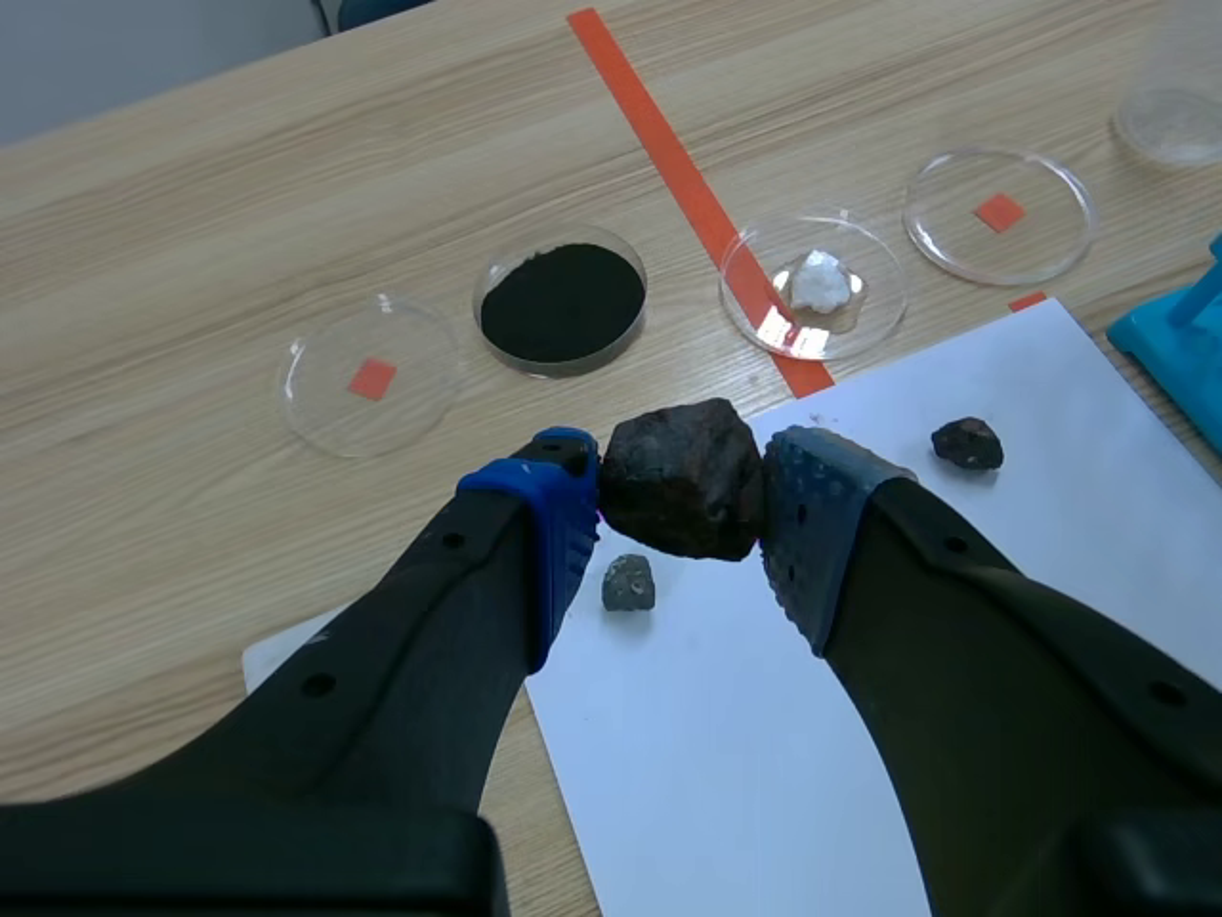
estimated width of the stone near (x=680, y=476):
3.0 cm
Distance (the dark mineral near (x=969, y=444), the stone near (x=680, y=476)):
22.6 cm
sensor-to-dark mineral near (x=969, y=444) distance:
31.0 cm
